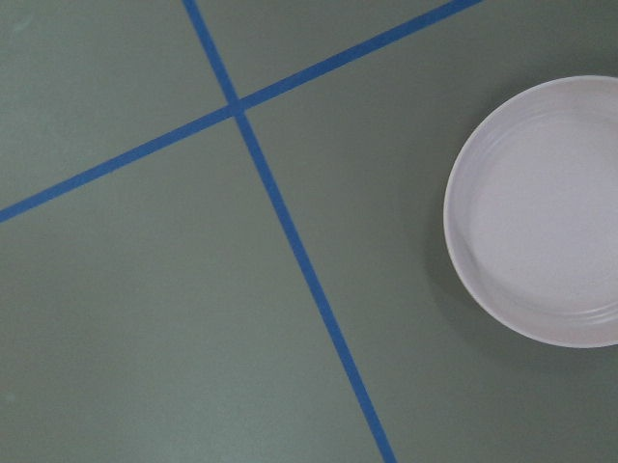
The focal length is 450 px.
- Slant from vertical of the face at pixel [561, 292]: 85°
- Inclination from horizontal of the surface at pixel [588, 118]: 18°
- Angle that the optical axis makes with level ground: 82°
